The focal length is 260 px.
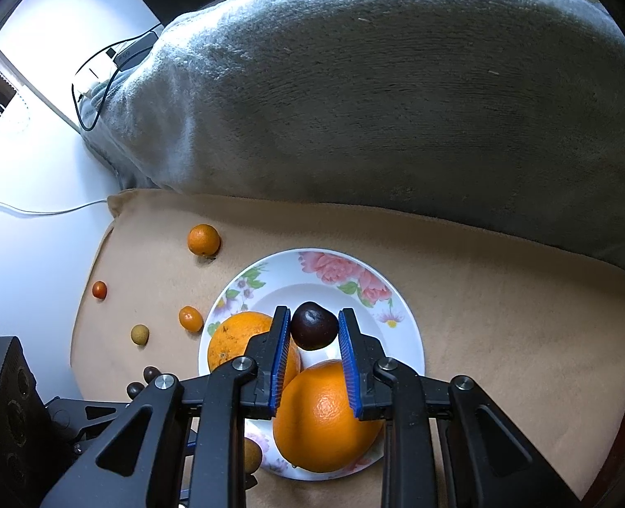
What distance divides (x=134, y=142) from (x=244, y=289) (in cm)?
20.8

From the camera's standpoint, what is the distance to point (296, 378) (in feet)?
0.445

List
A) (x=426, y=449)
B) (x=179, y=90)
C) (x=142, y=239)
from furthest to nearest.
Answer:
1. (x=142, y=239)
2. (x=179, y=90)
3. (x=426, y=449)

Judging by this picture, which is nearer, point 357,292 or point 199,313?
point 357,292

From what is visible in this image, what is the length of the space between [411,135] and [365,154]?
0.034 meters

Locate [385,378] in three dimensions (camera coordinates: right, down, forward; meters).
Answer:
(0.023, 0.040, 0.072)

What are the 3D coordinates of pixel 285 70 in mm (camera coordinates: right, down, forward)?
(-13, -89, 100)

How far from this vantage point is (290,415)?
4.52 inches

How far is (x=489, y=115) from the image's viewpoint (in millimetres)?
82

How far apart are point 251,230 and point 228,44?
188 mm

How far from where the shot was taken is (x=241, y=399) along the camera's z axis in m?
0.065

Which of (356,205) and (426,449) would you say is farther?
(356,205)

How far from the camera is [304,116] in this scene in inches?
4.99

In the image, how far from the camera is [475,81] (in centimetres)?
7.0

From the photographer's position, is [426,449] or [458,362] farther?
[458,362]

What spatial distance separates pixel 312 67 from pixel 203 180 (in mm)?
167

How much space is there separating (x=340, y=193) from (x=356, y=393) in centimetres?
15.5

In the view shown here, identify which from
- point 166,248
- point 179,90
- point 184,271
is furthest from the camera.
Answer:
point 166,248

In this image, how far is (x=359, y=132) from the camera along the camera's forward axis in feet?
0.417

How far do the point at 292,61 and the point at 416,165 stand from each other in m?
0.091

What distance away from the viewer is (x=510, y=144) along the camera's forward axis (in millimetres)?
88

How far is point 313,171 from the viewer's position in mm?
175

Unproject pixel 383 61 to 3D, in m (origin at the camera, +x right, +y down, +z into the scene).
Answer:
(0.030, -0.081, 0.081)
